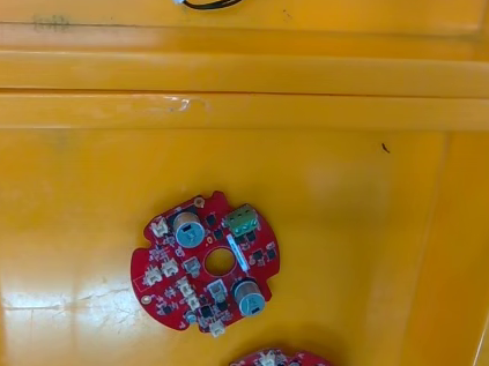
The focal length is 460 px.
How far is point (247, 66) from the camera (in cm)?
18.0
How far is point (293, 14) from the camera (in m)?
0.236
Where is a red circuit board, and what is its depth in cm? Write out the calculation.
Location: (156, 277)
Edges: (143, 307), (265, 221)
Apparent span = sqrt((265 - 143)^2 + (307 - 221)^2) = 149 px
Real span: about 9.2 cm
Distance = focal length * real span / apparent span = 460 * 9.2 / 149 = 28.4 cm
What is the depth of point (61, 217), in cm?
26.7
